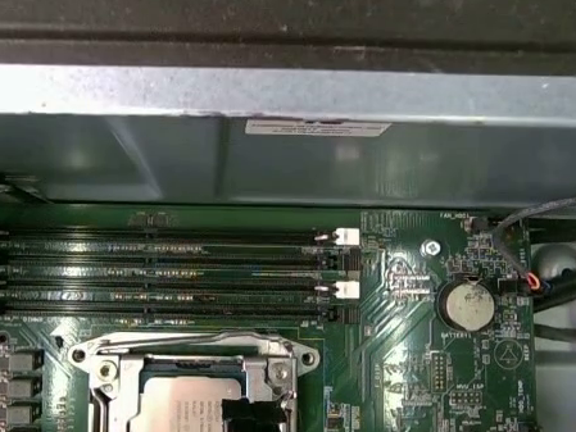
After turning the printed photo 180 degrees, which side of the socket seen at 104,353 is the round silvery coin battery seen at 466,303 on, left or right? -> left
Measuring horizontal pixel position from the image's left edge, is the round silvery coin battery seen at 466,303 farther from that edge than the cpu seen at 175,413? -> yes
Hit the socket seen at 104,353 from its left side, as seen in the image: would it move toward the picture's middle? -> yes
